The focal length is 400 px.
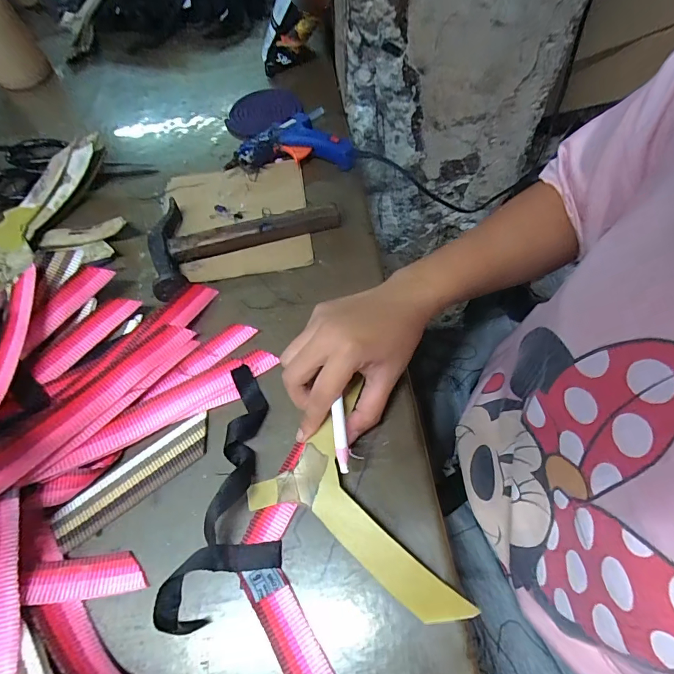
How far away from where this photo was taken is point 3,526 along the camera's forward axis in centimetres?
25.0

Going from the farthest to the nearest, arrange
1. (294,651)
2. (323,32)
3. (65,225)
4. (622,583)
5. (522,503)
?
(323,32) > (65,225) > (522,503) > (294,651) > (622,583)

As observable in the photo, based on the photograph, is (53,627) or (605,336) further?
(53,627)

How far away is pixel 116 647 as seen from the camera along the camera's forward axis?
0.25 metres

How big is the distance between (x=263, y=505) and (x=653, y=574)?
221mm

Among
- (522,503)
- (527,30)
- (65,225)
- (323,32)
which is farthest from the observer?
(323,32)

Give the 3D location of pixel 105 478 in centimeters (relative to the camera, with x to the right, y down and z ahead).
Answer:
(-17.6, 10.7, 30.3)

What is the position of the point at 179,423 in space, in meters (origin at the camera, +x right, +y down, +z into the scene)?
(-0.126, 0.070, 0.319)

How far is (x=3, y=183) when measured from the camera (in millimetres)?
487

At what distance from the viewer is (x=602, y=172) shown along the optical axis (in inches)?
11.56

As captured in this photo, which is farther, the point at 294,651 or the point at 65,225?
the point at 65,225

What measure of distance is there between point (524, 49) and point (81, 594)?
57.2 centimetres

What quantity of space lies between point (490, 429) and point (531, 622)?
0.509 ft

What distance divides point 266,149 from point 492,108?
252mm

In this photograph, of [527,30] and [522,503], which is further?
[527,30]

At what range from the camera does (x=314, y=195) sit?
441mm

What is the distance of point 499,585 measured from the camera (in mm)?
350

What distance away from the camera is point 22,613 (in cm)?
24.3

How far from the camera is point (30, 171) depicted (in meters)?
0.49

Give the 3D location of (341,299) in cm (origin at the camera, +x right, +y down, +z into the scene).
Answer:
(0.4, -3.0, 31.9)

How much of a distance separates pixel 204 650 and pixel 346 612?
91 millimetres

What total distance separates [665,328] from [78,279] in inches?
16.77

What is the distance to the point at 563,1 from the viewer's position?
0.35 m
